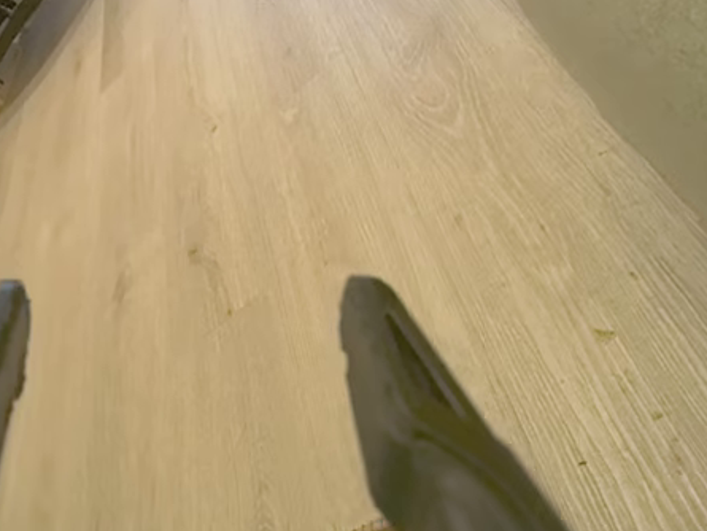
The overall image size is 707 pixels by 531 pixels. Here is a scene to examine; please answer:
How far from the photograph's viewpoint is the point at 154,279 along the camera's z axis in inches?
44.82

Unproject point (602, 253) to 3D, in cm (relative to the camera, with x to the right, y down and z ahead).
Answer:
(19.1, -1.1, 68.9)

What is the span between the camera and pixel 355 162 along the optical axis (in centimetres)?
95.6

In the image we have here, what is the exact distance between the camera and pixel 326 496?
0.748 metres

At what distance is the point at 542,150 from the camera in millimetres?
780

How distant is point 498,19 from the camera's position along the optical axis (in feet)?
2.995

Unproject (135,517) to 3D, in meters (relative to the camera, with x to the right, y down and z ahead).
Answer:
(-0.246, 0.287, 0.908)

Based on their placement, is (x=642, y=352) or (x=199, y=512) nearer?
(x=642, y=352)

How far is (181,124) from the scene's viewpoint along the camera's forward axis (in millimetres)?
1334

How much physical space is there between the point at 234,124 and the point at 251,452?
1.818 feet

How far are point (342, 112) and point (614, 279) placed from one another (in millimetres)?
459

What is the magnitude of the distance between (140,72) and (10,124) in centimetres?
73.7

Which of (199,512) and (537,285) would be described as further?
(199,512)

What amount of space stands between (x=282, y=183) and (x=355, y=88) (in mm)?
154

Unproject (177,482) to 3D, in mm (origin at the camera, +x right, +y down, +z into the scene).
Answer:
(-195, 241, 889)

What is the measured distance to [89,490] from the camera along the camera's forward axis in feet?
3.250

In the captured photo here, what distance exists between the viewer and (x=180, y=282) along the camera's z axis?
1.090 meters

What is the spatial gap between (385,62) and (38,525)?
75.2 cm

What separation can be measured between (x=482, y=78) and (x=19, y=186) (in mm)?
1289

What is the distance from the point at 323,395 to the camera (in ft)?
2.653
